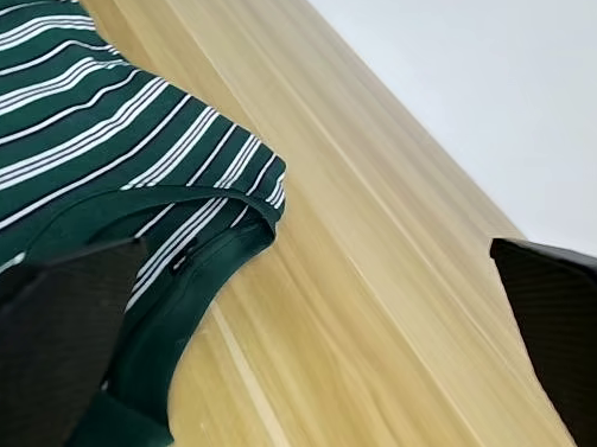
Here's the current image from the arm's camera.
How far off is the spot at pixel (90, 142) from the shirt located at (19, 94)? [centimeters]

4.5 centimeters or so.

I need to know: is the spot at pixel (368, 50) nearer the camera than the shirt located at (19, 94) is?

No.

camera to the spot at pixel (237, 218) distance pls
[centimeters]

About 23.9 centimeters.

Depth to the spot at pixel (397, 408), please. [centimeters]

Estimated at 23.2 centimeters.

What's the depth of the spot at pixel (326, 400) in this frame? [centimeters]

20.4 centimeters from the camera.

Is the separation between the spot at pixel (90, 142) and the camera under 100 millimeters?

No.

